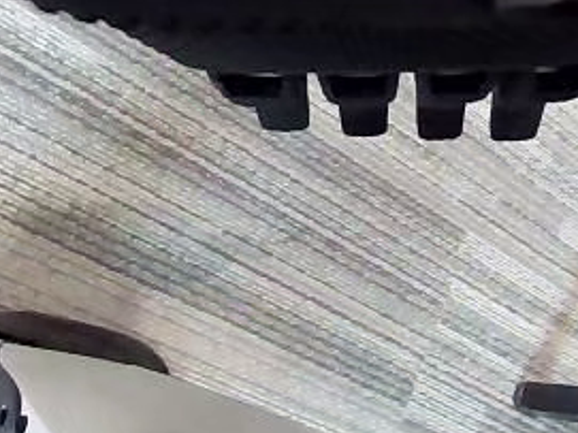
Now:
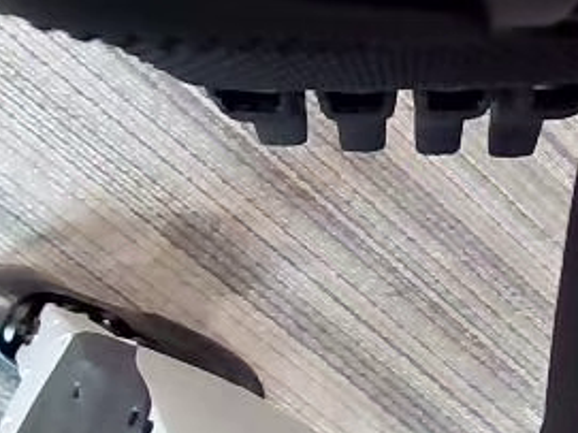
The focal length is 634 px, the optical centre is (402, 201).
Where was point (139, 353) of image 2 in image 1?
[4, 349]
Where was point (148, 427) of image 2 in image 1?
[21, 422]
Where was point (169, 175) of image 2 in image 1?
[7, 156]
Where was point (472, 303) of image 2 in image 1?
[370, 234]
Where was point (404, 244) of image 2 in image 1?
[289, 187]
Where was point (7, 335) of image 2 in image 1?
out of view
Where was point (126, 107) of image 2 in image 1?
out of view
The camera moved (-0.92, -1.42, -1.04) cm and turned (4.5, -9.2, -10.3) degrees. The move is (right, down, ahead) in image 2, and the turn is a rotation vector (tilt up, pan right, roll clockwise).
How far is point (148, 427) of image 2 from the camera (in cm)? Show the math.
Same point in image 1: (21, 422)
Lens distortion: small
Without the rotation = (21, 422) rotated by (-4.5, 9.2, 10.3) degrees = (106, 399)
Disparity in x = 106 − 148 = -42 px
Pixels from centre = 106 − 402 = -296 px
Depth = (focal length × move right − pixels from centre × move ahead) ÷ disparity = (634 × (-0.92) − (-296) × (-1.04)) ÷ (-42) = (-583.28 − 307.84) ÷ (-42) = -891.12 ÷ (-42) = 21.2 cm
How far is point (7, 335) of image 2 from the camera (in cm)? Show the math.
Same point in image 1: out of view, so can't triangulate
Estimated depth ≈ 37.5 cm
